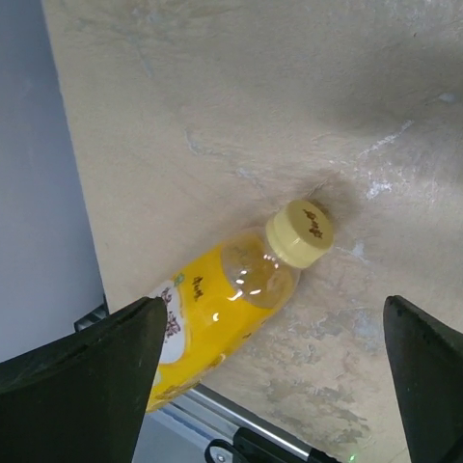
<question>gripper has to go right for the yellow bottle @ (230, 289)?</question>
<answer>nope</answer>
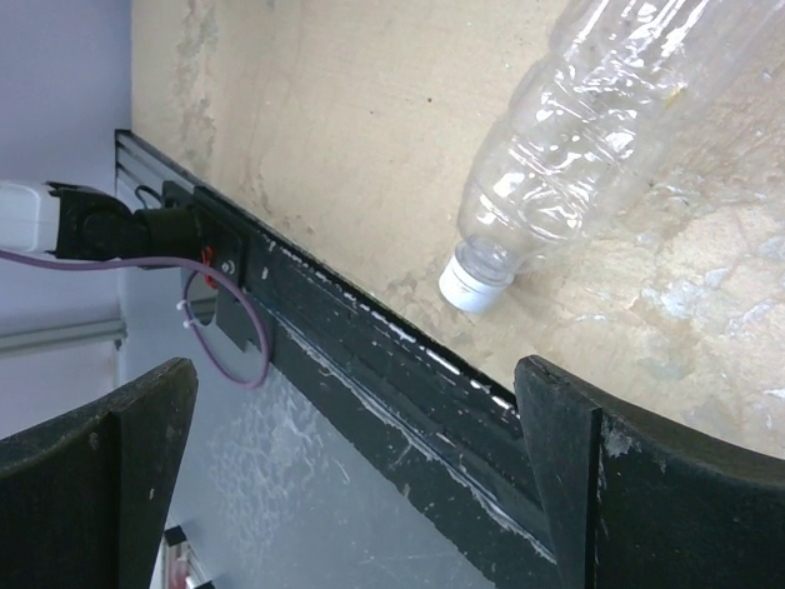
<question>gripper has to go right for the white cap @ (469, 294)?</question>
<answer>yep</answer>
